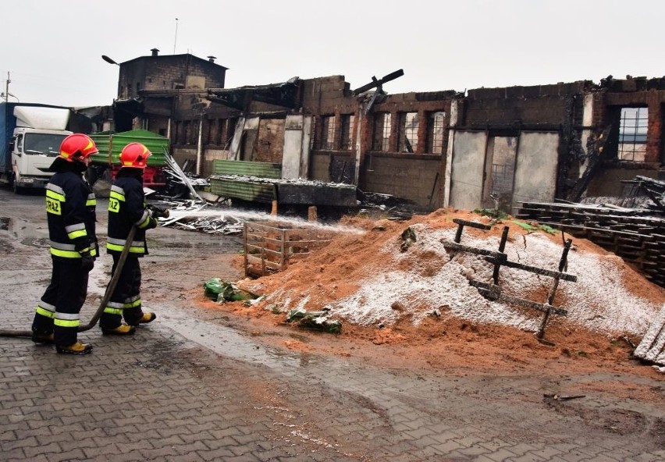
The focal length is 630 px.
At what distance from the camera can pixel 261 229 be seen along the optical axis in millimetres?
11633

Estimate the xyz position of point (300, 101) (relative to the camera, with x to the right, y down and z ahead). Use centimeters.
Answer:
(-140, -559, 2708)

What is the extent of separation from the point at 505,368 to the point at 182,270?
700 cm

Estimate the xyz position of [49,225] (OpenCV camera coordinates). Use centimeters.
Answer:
(-276, -6, 611)

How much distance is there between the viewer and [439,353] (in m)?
6.70

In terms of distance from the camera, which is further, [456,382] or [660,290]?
[660,290]

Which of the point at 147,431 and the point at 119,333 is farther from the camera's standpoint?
the point at 119,333

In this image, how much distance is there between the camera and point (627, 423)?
196 inches

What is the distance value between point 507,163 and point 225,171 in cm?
1435

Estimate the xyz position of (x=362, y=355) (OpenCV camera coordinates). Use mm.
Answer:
(314, 1300, 6531)

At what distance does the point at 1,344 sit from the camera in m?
6.09

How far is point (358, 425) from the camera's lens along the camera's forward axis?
4.54 metres

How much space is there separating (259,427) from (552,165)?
15.1 m

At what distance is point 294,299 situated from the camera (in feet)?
26.9

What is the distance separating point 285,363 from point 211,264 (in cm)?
688

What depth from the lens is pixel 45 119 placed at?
92.2 feet

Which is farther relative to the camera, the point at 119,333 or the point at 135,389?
the point at 119,333

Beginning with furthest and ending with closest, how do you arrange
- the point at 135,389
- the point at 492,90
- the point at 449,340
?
the point at 492,90, the point at 449,340, the point at 135,389

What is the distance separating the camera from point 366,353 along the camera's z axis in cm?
660

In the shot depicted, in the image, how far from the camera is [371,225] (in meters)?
11.1

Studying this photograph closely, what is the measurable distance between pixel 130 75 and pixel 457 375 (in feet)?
163

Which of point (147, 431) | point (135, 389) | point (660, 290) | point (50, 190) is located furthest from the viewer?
point (660, 290)

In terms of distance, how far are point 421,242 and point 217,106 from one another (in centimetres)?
2685
